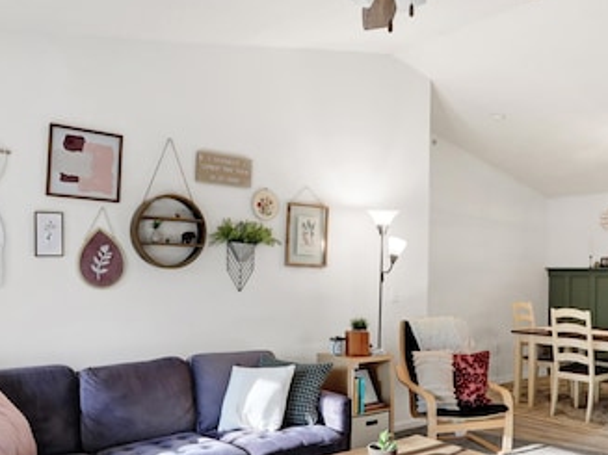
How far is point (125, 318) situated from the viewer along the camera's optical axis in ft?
11.9

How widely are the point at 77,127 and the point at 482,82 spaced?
313 centimetres

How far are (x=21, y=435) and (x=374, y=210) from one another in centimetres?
276

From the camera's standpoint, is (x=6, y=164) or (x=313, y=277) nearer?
(x=6, y=164)

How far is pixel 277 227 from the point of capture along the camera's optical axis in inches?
168

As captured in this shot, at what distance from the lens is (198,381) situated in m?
3.55

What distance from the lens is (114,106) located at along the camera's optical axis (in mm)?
3685

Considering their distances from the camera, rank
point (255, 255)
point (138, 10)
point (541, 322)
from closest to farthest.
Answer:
point (138, 10) < point (255, 255) < point (541, 322)

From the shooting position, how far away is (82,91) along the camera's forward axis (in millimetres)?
3581

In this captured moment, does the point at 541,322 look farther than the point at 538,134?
Yes

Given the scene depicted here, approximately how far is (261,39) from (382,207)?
60.9 inches

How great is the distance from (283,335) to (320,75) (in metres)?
1.93

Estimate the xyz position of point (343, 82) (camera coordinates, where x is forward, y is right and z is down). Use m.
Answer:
(4.62, 0.32, -1.10)

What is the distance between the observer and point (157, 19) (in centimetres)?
346

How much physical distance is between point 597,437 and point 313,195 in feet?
9.55

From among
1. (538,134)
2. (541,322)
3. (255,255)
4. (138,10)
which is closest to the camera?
(138,10)

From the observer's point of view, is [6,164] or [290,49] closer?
[6,164]

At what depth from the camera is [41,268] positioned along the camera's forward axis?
11.2ft

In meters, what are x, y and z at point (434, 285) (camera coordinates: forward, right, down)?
(5.94, 1.35, 0.59)

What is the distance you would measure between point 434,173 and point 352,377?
2851 millimetres

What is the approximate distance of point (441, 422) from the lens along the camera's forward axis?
3.74m

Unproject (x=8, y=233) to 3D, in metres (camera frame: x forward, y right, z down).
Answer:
(3.33, -1.52, 0.04)

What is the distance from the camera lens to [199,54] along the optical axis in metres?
4.00
